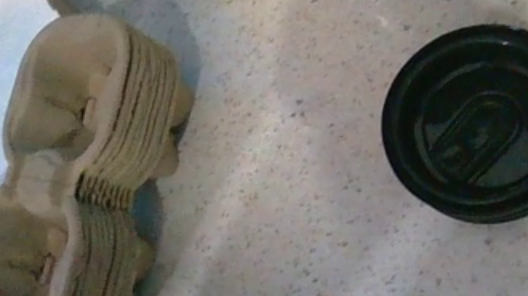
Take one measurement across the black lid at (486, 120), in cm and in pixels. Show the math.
Actual span: about 9.0 cm
Opposite edges: (486, 26), (486, 223)
Span in pixels = 223 - 26 = 197 px
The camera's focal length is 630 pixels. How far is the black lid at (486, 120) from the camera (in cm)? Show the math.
Depth = focal length * actual span / span in pixels = 630 * 9.0 / 197 = 28.8 cm
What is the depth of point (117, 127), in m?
0.355
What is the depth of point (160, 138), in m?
0.384
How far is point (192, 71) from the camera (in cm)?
45.0
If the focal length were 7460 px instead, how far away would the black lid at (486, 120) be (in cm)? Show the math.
Depth = focal length * actual span / span in pixels = 7460 * 9.0 / 197 = 340.8 cm
